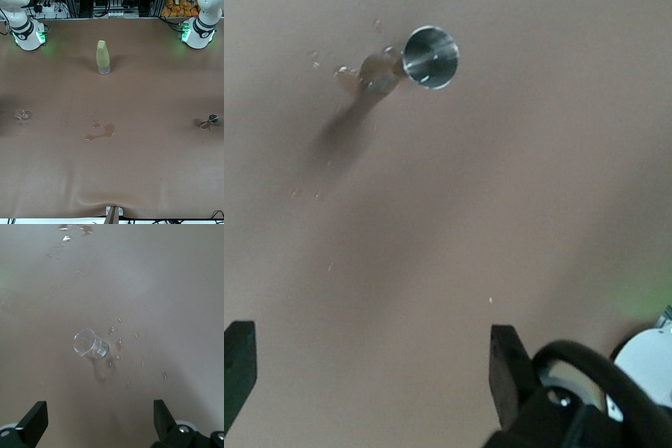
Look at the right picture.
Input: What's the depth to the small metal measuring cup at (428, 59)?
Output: 0.367 m
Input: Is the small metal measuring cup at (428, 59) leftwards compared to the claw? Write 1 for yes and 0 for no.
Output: 0
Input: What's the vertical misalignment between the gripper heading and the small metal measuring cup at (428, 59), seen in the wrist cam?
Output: up: 0.138 m
